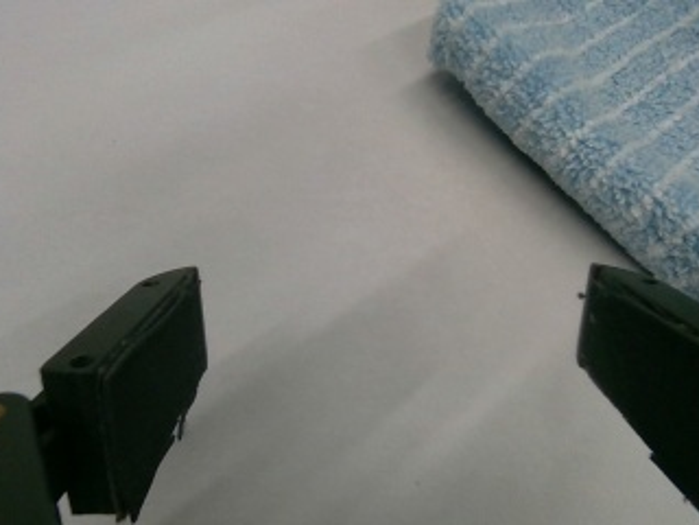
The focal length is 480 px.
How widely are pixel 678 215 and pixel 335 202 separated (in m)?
0.106

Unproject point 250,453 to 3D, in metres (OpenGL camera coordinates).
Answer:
(-0.025, -0.047, -0.117)

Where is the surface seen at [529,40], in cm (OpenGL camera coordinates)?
(6.5, 8.0, -17.1)

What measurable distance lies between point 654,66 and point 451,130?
83 millimetres

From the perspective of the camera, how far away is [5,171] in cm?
14.3

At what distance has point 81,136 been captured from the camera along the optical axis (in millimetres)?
153

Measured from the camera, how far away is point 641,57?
0.596 ft

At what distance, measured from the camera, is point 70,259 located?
0.438ft

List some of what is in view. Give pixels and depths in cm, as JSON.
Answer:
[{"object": "towel", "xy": [647, 121], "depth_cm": 16.5}]

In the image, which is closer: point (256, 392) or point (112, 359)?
point (112, 359)

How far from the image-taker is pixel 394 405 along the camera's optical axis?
0.419 feet

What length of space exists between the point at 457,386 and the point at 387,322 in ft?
0.086

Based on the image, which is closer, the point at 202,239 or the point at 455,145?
the point at 202,239

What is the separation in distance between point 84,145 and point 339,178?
84 mm

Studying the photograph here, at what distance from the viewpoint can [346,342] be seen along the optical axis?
0.134 meters

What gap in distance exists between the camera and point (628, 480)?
127mm

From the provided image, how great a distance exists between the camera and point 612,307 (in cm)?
8.6

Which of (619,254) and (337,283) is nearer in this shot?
(337,283)
